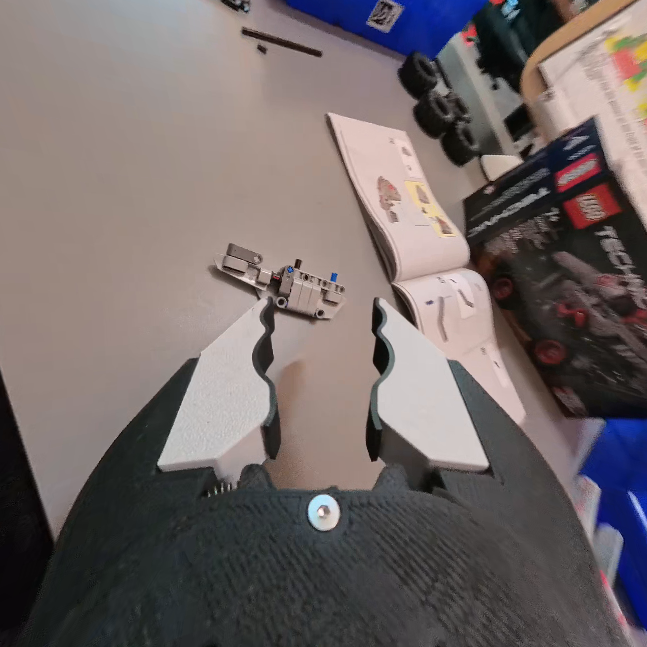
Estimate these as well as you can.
For this image, determine the depth of the surface at (184, 145). (Unit: inches) Just the number.

7.9

Please report the distance between the lens and the surface at (407, 168). (Unit: inches) Just the number.

13.1

I want to know how far the surface at (487, 309) is from the camera. (Unit: inches) Just the number.

12.3

Looking from the camera, how much further away is the surface at (583, 196) than the surface at (142, 18) (inches)? Just the number.

1.6

